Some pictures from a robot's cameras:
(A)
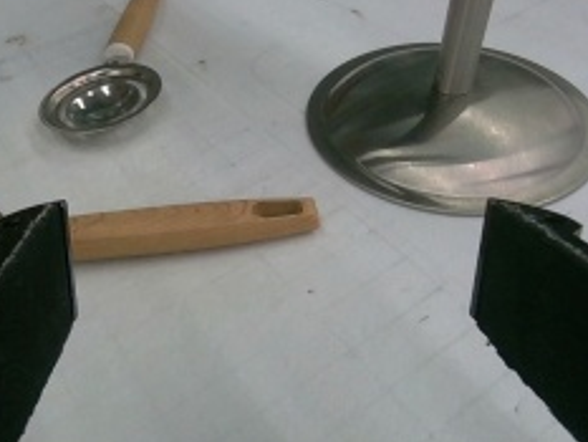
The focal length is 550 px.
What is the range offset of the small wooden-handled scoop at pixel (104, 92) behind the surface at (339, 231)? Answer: ~2.5 in
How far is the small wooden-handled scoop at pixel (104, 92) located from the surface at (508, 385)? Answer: ~10.1 in
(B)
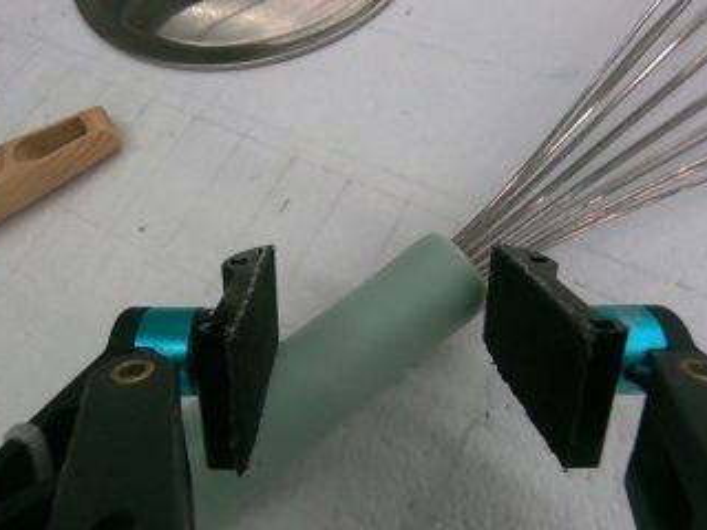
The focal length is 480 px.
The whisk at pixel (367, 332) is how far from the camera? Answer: ~3.9 in
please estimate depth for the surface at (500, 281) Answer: ~3.6 in
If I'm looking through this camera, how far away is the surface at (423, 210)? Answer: ~5.3 in
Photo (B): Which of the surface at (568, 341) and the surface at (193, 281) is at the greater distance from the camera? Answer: the surface at (193, 281)
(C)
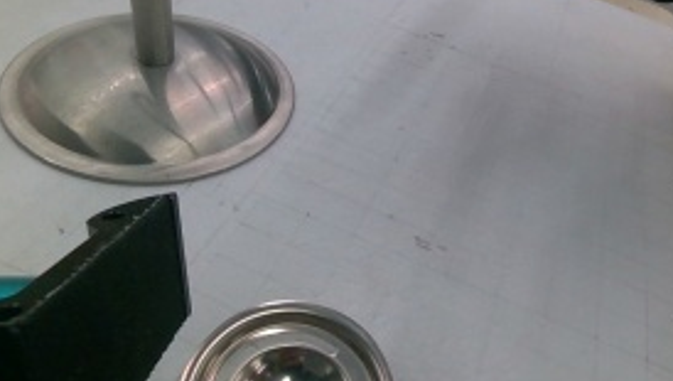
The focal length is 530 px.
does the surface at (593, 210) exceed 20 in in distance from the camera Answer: nope
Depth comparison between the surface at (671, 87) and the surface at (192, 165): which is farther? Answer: the surface at (671, 87)
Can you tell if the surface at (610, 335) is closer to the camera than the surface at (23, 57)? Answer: yep
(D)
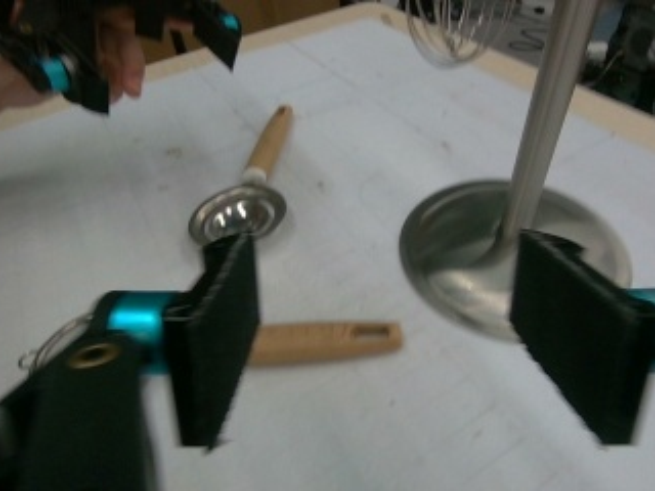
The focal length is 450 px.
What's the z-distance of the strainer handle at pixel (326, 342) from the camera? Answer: ~9.6 in
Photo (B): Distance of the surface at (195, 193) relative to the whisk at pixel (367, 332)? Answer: ~3.1 in
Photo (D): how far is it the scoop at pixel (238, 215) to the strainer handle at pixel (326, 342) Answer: ~5.3 in
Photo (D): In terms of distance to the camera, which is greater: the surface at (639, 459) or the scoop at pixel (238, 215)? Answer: the scoop at pixel (238, 215)
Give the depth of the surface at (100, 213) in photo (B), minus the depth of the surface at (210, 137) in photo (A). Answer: -6.1 in
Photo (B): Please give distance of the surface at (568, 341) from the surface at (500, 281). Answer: ~0.9 in
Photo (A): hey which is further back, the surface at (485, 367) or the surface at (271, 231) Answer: the surface at (271, 231)
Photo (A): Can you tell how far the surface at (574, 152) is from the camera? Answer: ~10.8 in
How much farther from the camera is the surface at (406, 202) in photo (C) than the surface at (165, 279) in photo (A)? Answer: 1.5 in
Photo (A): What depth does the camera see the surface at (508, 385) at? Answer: ~7.8 in
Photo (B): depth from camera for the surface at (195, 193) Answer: ~5.7 in
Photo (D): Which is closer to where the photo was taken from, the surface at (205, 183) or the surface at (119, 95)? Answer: the surface at (119, 95)
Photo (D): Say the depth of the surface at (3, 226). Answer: ~14.8 in
